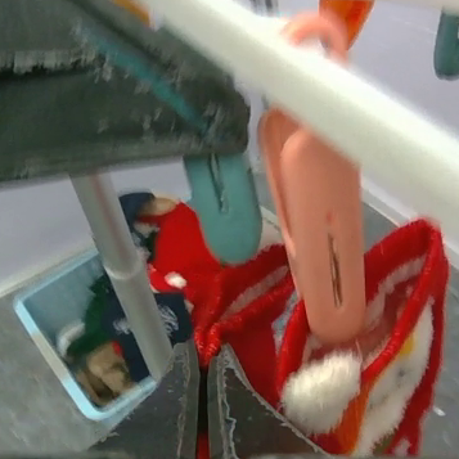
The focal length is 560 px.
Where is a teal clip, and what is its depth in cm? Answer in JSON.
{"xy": [224, 202], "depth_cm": 13.6}
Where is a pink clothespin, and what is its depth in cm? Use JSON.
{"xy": [315, 180], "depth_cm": 11.6}
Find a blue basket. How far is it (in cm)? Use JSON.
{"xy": [49, 305], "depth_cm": 65.2}
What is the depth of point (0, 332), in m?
0.715
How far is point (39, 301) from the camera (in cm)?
64.3
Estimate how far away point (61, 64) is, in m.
0.118
